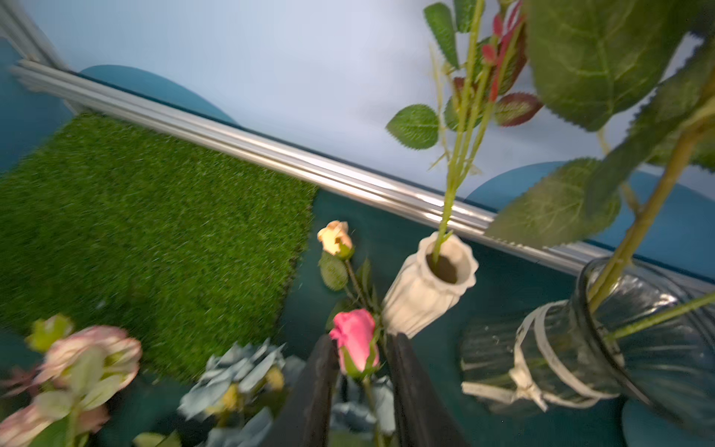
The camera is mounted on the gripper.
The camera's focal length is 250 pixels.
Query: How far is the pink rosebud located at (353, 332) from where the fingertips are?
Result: about 179 mm
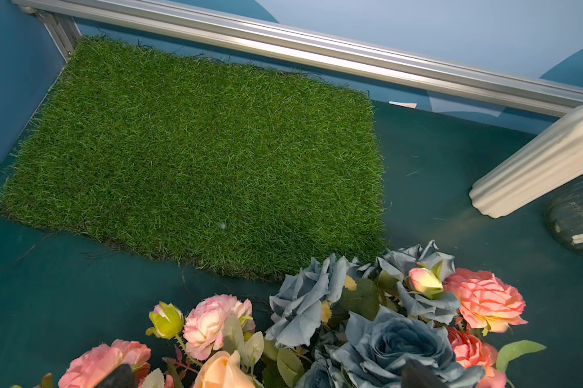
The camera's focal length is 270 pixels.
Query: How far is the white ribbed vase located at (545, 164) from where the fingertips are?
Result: about 383 mm
